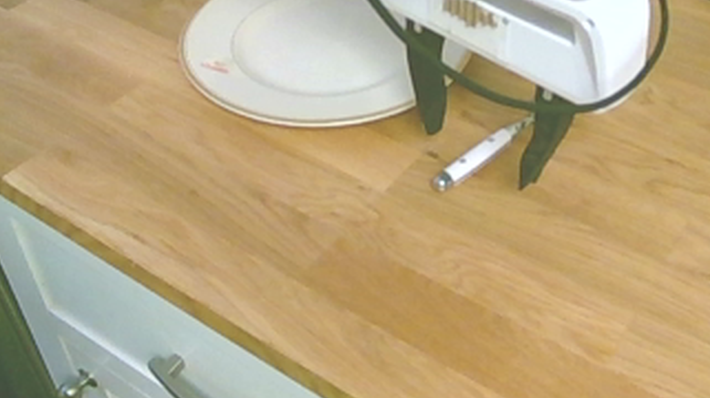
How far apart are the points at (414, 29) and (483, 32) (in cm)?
7.1
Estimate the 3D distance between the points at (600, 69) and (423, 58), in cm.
15.5
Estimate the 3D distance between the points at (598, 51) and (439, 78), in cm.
16.0
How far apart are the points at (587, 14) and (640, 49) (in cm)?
4.7
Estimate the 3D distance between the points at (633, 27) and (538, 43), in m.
0.058
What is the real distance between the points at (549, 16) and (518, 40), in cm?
2.9
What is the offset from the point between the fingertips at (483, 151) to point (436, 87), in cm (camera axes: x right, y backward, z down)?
-3.3, 0.6, -4.5
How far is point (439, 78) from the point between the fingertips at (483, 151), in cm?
6.1
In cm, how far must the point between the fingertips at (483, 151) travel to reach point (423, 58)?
8.0
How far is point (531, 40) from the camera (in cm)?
51.4
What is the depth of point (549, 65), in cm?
51.2
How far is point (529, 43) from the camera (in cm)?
51.6
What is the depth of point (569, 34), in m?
0.492
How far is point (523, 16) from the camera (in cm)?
51.0
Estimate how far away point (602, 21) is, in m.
0.462
